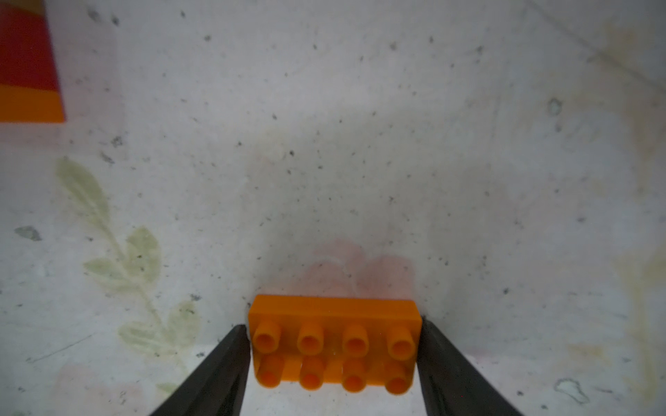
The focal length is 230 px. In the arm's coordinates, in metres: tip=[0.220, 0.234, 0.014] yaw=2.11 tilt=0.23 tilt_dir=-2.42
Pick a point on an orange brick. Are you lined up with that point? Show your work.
Orange brick: pixel (335, 309)
Where the gripper would land: (331, 336)
Gap right in the image: about 0.002 m
Gap up in the image: about 0.015 m
Image right, in the arm's axes = (cos(yaw), sin(yaw)) = (cos(2.11), sin(2.11)) = (-0.513, 0.858)
Image up, in the arm's axes = (-sin(yaw), cos(yaw)) = (-0.858, -0.513)
Move = gap right * image right + gap up * image up = 0.002 * (-0.513, 0.858) + 0.015 * (-0.858, -0.513) = (-0.014, -0.006) m
Goal = tip + move = (0.220, 0.234) + (-0.014, -0.006) = (0.206, 0.228) m
Length of the move = sqrt((-0.014)^2 + (-0.006)^2) = 0.015 m
Lined up (within 0.02 m)? 0.015 < 0.02, so yes
